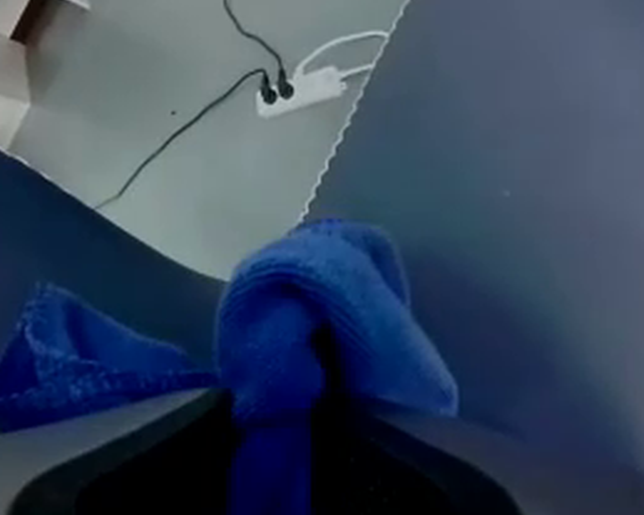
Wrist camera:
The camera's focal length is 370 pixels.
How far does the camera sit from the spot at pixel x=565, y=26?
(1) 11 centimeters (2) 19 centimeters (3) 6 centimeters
(2) 19 centimeters
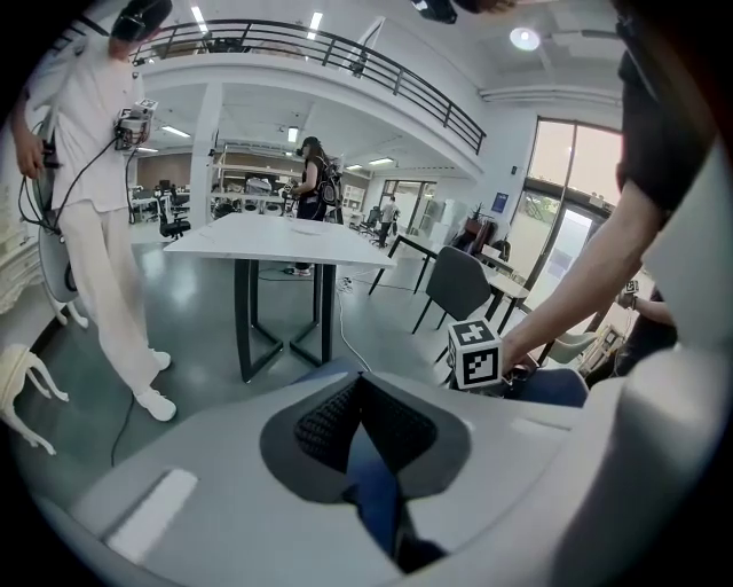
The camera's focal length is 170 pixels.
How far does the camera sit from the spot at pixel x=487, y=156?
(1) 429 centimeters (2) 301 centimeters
(2) 301 centimeters
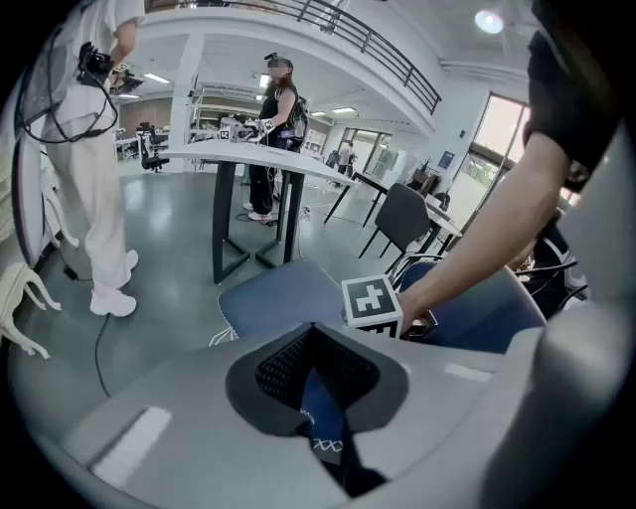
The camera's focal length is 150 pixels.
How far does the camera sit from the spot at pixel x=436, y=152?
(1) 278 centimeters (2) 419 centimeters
(1) 278 centimeters
